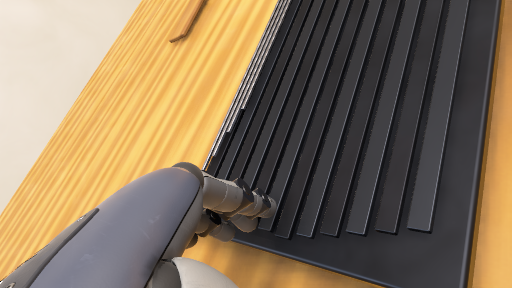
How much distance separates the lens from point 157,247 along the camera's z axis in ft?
0.312

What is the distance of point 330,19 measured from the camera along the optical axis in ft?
1.043

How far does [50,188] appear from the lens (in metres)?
0.605

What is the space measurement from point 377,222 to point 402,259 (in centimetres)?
2.3

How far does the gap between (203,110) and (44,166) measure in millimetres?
476

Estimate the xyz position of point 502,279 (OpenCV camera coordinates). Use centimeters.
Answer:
(11.6, 6.4, 15.8)

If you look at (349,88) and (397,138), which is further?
(349,88)

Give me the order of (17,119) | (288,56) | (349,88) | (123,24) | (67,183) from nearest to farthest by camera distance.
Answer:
(349,88)
(288,56)
(67,183)
(17,119)
(123,24)

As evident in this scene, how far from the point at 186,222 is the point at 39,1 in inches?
77.42

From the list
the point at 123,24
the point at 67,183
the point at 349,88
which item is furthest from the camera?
the point at 123,24

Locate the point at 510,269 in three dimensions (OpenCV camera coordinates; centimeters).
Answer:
(11.9, 5.9, 15.8)

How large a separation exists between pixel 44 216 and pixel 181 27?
0.388 meters

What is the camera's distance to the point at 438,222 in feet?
0.569

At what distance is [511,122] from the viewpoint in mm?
191

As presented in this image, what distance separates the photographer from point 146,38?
2.350 ft

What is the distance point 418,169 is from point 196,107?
29.5cm

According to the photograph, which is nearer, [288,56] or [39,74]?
[288,56]

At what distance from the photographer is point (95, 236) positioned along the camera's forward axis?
0.089 meters

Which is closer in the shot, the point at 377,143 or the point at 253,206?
the point at 253,206

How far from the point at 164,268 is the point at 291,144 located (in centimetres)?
17.9

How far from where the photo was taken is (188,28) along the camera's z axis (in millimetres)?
571

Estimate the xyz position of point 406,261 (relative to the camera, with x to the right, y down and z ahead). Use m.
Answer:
(0.077, 0.060, 0.173)

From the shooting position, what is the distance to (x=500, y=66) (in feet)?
0.693
